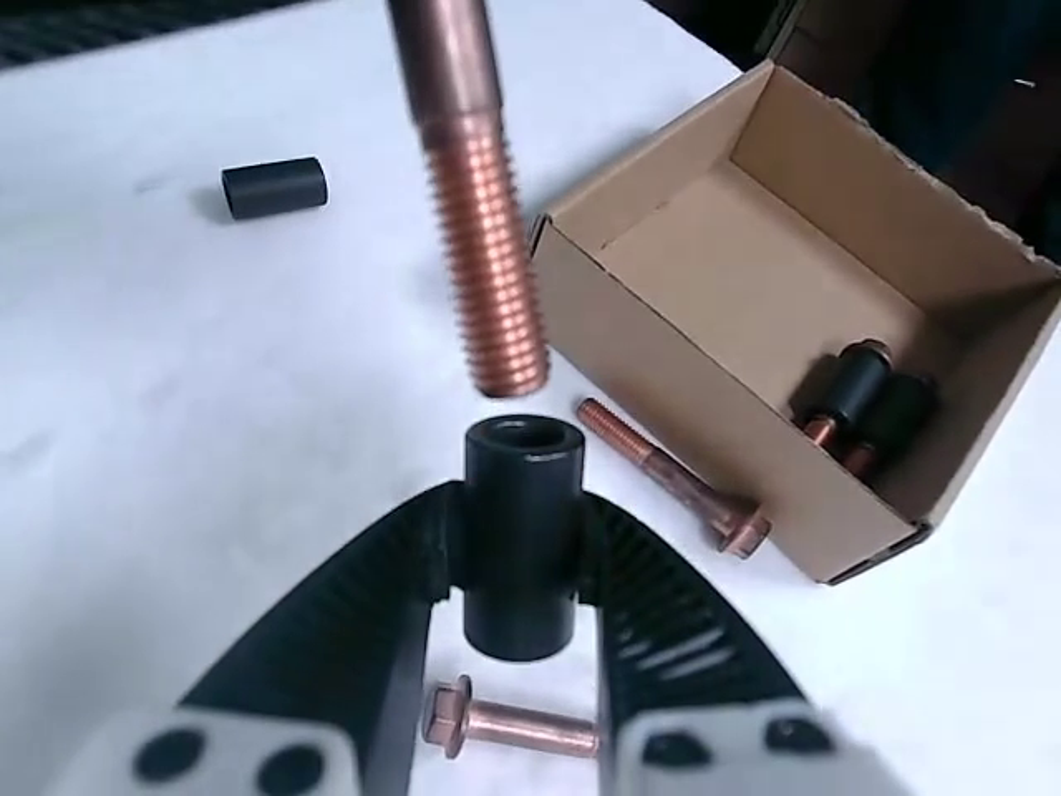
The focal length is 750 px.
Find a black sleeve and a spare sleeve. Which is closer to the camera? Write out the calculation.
Black sleeve: at (519, 491), depth ≈ 11.5 cm
Spare sleeve: at (276, 188), depth ≈ 27.0 cm
Depths: 11.5 < 27.0
Closer: black sleeve
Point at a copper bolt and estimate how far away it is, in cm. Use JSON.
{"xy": [478, 251], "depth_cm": 9.3}
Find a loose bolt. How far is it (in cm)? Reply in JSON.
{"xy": [506, 725], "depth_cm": 20.1}
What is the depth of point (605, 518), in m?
0.124
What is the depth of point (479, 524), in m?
0.120
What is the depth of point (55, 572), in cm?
20.0
